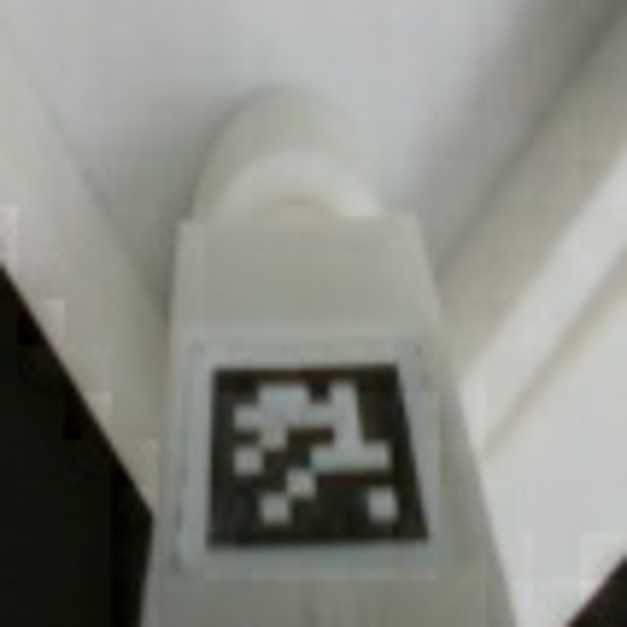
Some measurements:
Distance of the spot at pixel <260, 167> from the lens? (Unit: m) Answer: 0.14 metres
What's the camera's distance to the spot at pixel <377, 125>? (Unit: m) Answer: 0.15 metres
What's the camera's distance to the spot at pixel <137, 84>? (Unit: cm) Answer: 15 centimetres
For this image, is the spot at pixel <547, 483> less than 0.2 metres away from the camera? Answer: yes
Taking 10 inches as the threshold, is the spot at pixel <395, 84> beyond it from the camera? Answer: no
